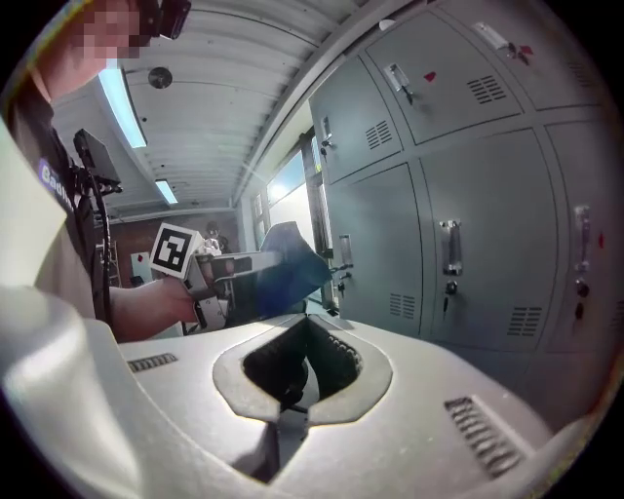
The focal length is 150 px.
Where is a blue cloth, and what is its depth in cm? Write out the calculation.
Location: (302, 273)
Opposite edges: (256, 286), (309, 246)
Size in the image = sqrt((309 - 256)^2 + (286 - 246)^2) = 66 px
True size: about 10.8 cm
Distance from the camera = focal length * true size / size in the image = 150 * 10.8 / 66 = 24.5 cm
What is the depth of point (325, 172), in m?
0.493
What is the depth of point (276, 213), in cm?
263.2
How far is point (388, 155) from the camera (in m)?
0.311
